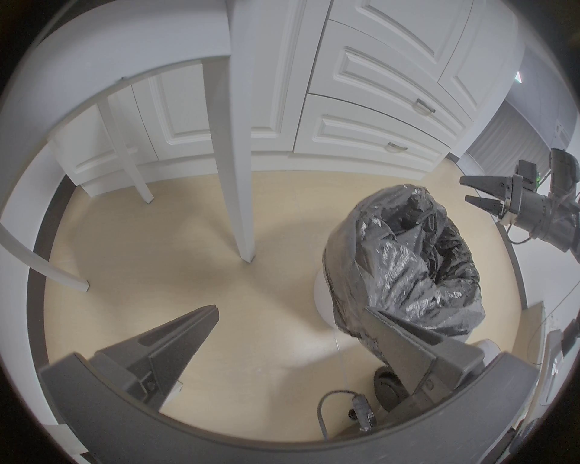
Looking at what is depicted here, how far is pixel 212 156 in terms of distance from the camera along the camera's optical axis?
0.41 m

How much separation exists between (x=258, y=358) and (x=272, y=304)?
11.6 cm

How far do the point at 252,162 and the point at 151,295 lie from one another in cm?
46.0

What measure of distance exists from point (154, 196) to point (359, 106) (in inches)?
26.00

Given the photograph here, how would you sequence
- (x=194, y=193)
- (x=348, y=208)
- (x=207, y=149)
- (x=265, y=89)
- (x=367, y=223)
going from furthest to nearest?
(x=348, y=208) > (x=194, y=193) > (x=207, y=149) > (x=265, y=89) > (x=367, y=223)

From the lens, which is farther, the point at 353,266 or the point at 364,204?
the point at 364,204

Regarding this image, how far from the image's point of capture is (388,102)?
32.2 cm

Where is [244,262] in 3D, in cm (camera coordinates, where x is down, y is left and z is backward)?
(6.9, 10.4, -35.1)

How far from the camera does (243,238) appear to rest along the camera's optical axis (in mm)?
246

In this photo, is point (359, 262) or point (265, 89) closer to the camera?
point (359, 262)

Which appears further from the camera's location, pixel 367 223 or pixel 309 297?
pixel 309 297

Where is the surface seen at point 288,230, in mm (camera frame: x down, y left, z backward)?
(-5, 2, -414)

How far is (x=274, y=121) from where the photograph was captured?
35.1cm

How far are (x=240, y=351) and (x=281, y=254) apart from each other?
232mm

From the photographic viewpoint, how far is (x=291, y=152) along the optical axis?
458 millimetres

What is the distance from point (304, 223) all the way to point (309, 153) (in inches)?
9.33

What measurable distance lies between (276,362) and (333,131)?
1.975ft

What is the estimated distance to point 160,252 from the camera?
320mm

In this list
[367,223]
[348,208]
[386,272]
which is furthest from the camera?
[348,208]

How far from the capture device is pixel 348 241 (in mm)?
128

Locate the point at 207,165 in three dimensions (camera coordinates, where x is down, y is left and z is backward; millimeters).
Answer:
(-207, 254, -427)

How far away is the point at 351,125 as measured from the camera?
0.40 meters

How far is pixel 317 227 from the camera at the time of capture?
0.43m
